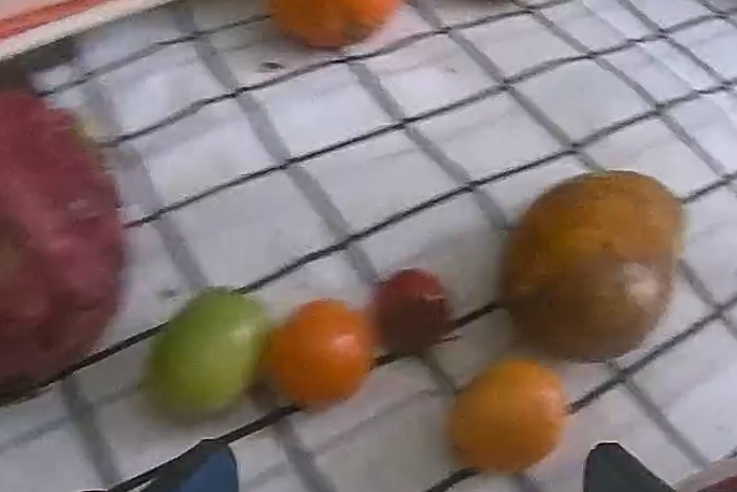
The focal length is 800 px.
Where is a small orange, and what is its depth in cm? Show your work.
Location: (507, 416)
Edge pixels: (455, 458), (560, 381)
Span in pixels = sqrt((560 - 455)**2 + (458 - 381)**2) = 130 px
Actual span ~ 3.3 cm
Depth = focal length * actual span / span in pixels = 800 * 3.3 / 130 = 20.3 cm
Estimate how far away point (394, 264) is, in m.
0.245
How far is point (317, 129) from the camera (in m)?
0.276
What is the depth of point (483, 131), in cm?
28.6
